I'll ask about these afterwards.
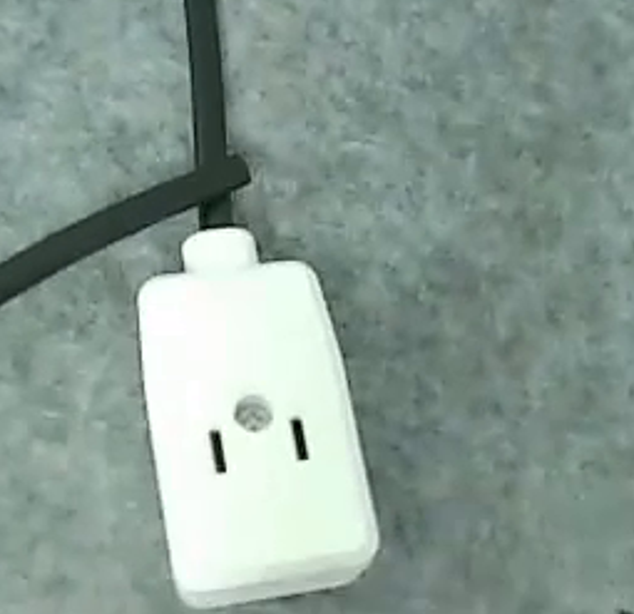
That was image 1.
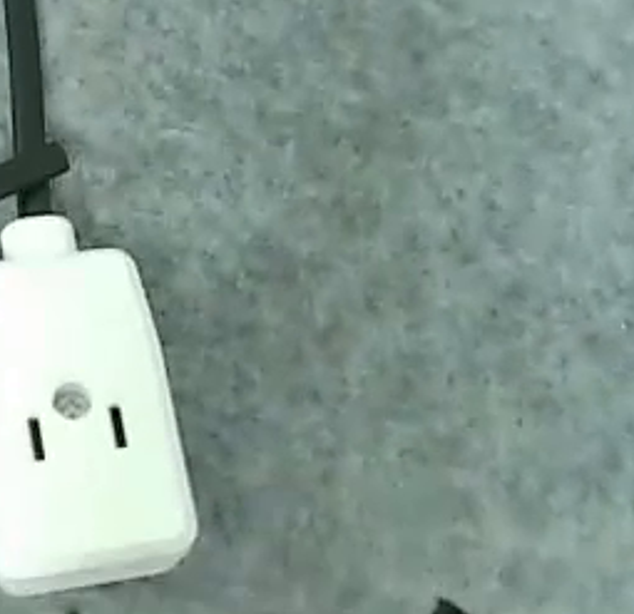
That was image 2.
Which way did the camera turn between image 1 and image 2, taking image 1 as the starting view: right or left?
right
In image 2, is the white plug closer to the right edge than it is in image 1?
no
